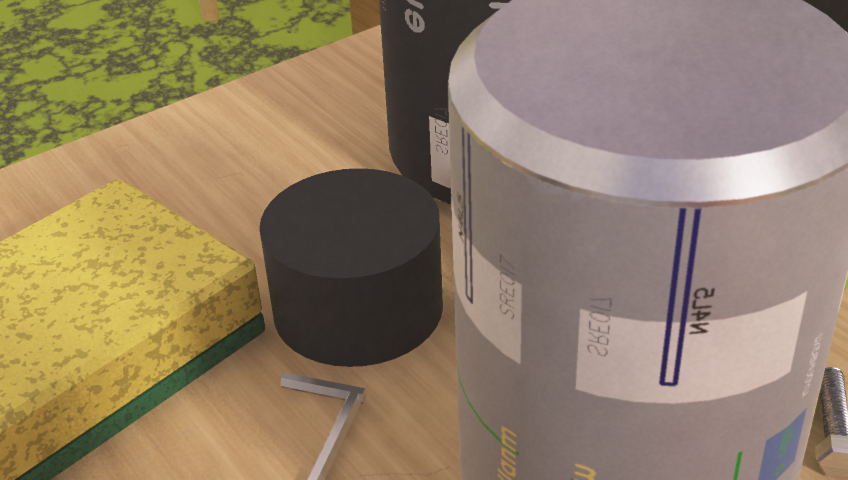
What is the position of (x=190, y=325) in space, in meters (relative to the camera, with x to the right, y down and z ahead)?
(-0.057, 0.021, 0.290)

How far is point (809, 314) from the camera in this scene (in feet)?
0.585

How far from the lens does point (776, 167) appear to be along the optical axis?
158 mm

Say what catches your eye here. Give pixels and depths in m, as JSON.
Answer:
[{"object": "bolt", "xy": [834, 425], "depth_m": 0.272}]

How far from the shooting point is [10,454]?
263 millimetres

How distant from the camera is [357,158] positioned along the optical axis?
37.7 centimetres

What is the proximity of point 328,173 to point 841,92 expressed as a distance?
0.173m

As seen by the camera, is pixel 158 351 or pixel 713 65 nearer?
pixel 713 65

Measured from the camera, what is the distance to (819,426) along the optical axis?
0.281 meters

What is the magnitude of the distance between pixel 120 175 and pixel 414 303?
0.416ft

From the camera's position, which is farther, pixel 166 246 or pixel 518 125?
pixel 166 246

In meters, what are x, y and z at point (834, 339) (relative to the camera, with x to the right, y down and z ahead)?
(0.106, 0.026, 0.304)

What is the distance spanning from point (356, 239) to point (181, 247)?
46 mm

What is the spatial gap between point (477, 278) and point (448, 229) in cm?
15.8

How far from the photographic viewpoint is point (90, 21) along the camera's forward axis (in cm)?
194.1

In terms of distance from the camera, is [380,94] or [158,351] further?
[380,94]

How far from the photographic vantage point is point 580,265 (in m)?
0.168

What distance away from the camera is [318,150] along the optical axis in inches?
15.02
